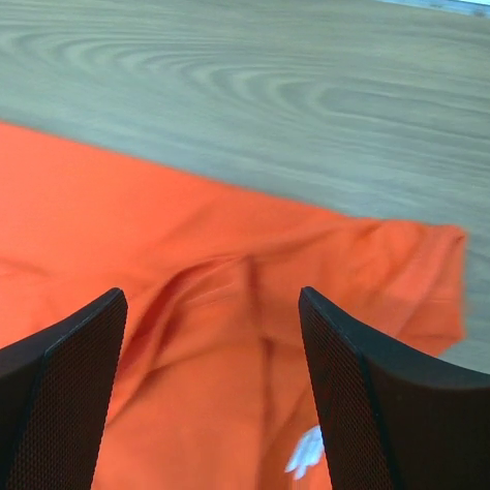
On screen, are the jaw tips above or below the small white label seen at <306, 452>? above
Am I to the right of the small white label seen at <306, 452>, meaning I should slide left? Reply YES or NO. NO
